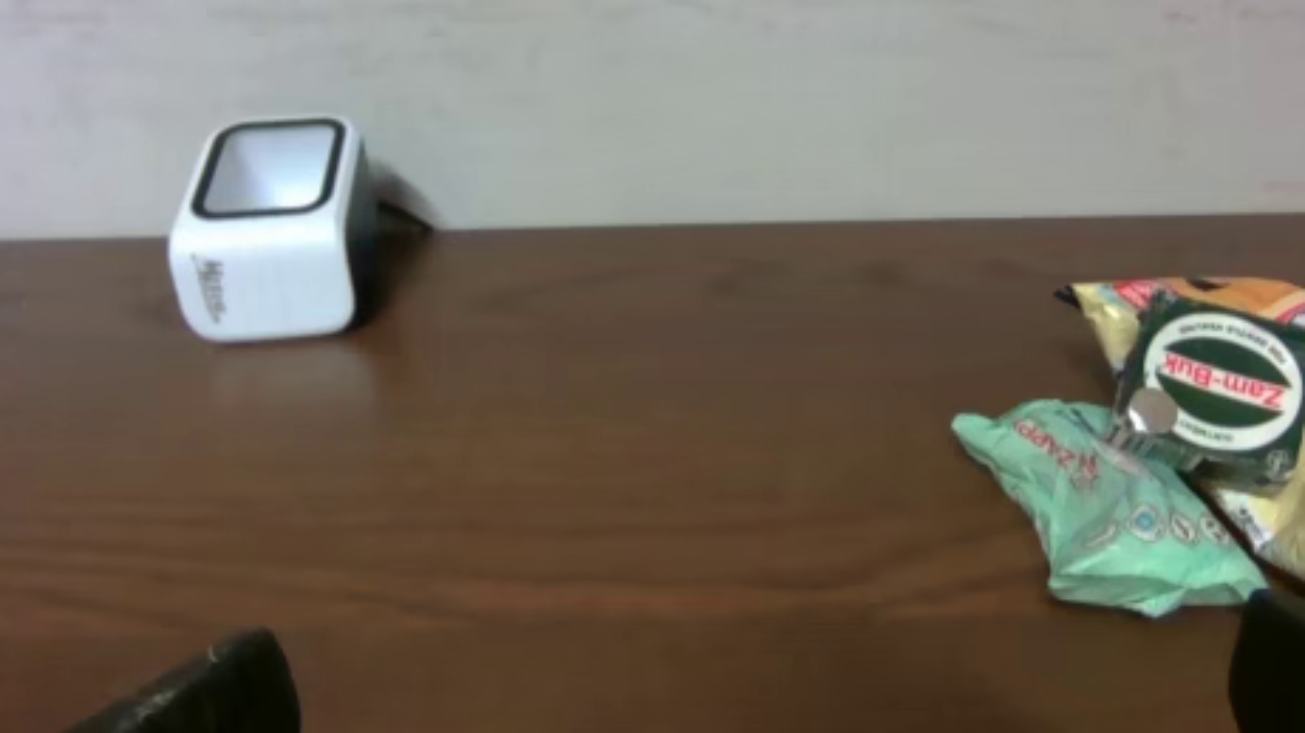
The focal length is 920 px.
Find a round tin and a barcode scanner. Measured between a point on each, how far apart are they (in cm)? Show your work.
Round tin: at (1215, 386), depth ≈ 34.2 cm
Barcode scanner: at (270, 230), depth ≈ 46.9 cm
Gap in the image plane ≈ 42.6 cm
Depth gap = 46.9 − 34.2 = 12.7 cm
Straight-line distance = √(gap in the image plane² + depth gap²) = √(42.6² + 12.7²) = 44.5 cm
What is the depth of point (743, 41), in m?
0.557
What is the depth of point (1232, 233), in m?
0.601
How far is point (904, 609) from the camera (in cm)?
32.5
